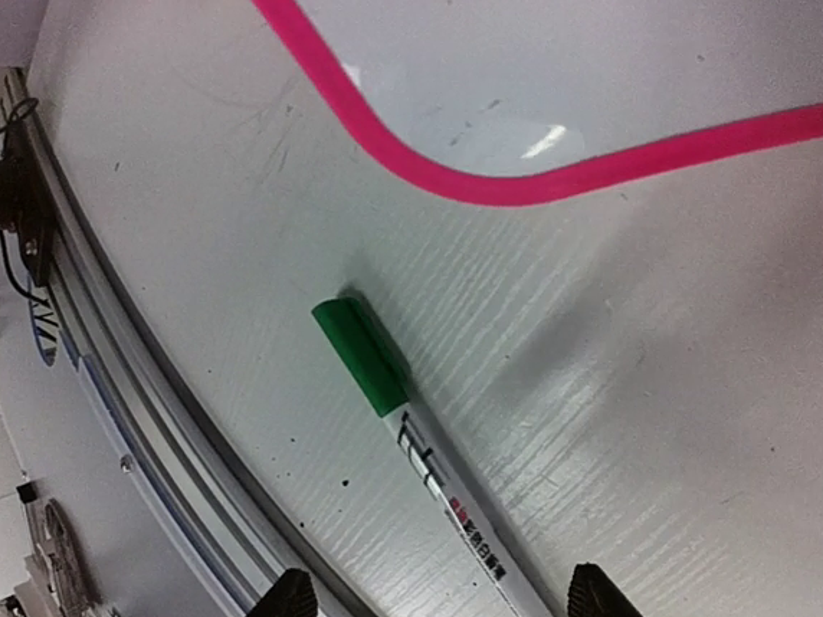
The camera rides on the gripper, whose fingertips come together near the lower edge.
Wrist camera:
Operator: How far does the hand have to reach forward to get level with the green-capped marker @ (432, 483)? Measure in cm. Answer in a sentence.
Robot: The remaining forward travel before the fingers are even with the green-capped marker @ (432, 483) is 5.5 centimeters.
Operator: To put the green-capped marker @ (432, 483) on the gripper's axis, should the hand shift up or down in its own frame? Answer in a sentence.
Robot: For pointing at the green-capped marker @ (432, 483), the required vertical shift in the end effector's frame is down.
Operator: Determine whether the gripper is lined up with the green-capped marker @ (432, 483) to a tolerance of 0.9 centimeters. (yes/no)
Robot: No
